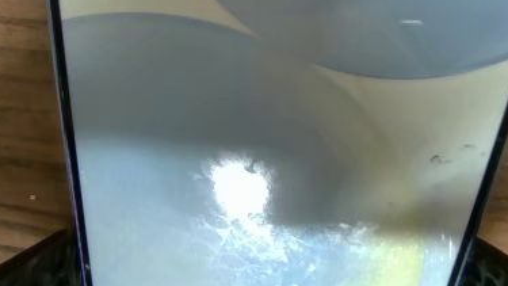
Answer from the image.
Input: Which way in the onboard image, up or down, gets the tool pointing at the phone at column 294, row 49?
(A) down (B) up
Output: (B) up
Input: How much do the fingers need to go left or right to get in line with the phone at column 294, row 49? Measure in mm. Roughly is fine.
Output: 4 mm right
